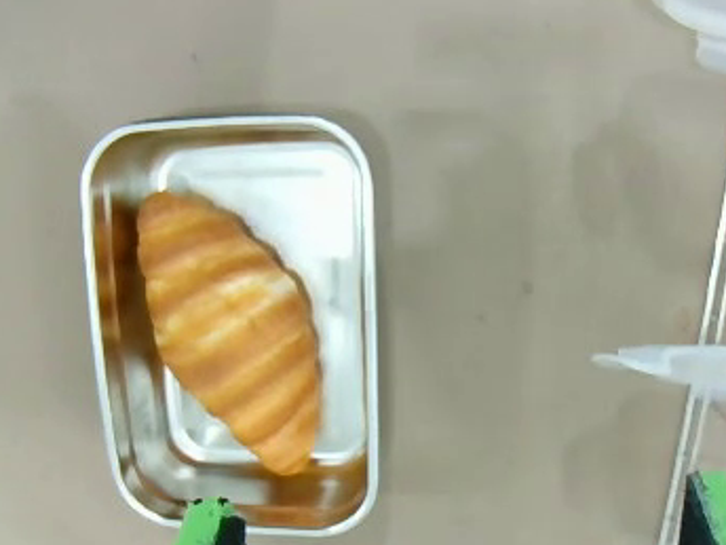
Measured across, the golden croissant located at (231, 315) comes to 69 mm.
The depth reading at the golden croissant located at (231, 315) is 327 mm.
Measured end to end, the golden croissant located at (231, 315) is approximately 122 mm.
